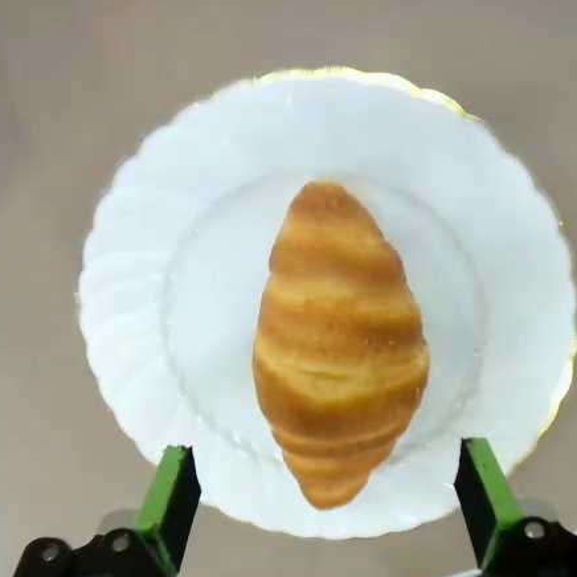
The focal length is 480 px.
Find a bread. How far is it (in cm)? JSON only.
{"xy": [340, 360], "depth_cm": 16.3}
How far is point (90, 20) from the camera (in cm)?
17.0
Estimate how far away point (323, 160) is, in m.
0.17
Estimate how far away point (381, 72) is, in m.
0.17
